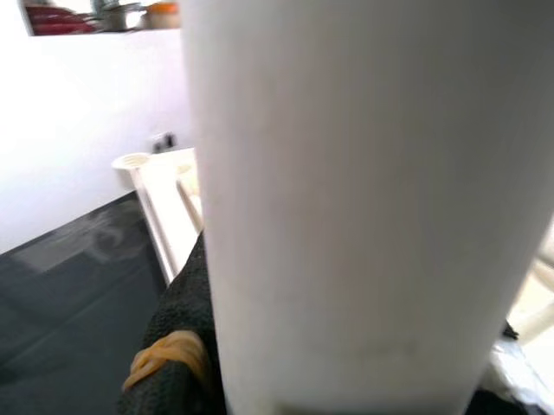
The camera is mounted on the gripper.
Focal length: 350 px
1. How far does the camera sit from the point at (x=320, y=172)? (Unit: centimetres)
5.6 cm
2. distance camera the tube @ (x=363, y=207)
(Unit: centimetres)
5.7 cm
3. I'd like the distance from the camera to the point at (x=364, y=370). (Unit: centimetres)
6.7 cm
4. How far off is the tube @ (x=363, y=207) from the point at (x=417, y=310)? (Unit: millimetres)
22 mm
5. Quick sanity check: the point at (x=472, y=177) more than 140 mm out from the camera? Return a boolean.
False
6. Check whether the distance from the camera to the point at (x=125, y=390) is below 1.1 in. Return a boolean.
False
